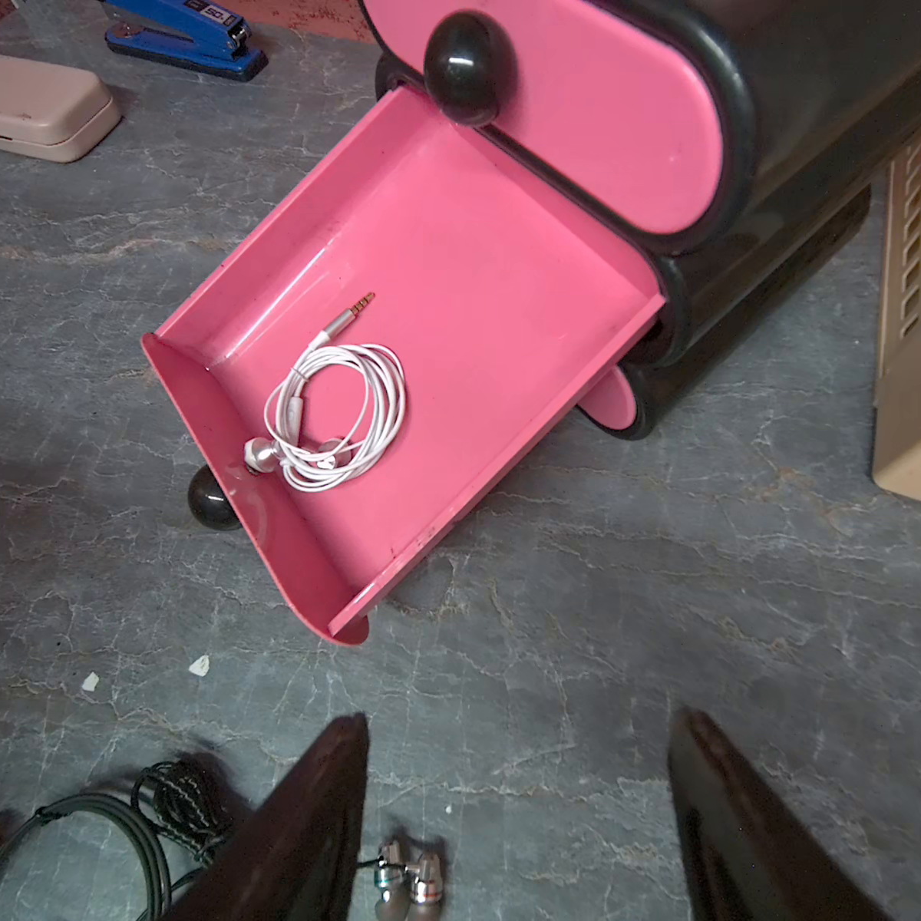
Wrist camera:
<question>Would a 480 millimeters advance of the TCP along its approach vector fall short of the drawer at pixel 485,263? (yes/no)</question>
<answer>no</answer>
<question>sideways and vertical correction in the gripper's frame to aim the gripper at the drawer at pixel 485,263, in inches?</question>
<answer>It's 0.6 inches left and 2.0 inches up in the gripper's frame.</answer>
